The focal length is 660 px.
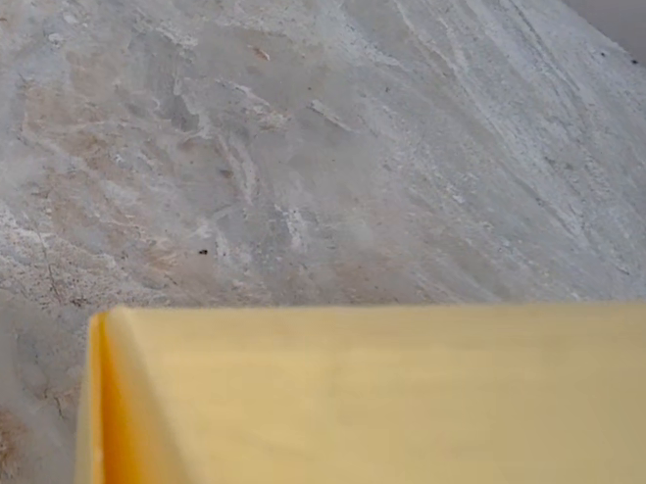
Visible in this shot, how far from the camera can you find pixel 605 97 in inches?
19.80

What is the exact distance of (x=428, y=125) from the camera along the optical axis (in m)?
0.362

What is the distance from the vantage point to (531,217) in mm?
360

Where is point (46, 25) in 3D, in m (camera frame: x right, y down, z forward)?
(-0.109, -0.082, 0.246)

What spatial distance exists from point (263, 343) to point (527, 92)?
40.4 centimetres

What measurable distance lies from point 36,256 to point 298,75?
0.584 ft

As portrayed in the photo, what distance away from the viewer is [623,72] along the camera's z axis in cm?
54.8

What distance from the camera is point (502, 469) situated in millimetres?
70

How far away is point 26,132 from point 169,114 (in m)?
0.063

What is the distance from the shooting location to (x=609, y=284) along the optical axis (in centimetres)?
35.8

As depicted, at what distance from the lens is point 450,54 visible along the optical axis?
0.428 metres

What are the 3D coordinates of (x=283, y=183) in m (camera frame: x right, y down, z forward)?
(-0.018, -0.021, 0.271)

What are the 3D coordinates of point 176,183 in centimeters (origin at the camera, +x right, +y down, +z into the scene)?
(-5.3, -1.9, 23.5)

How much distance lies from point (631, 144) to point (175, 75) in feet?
0.992

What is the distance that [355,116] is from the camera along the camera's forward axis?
330 millimetres

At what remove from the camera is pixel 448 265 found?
0.297 m

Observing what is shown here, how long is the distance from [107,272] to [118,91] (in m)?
0.084
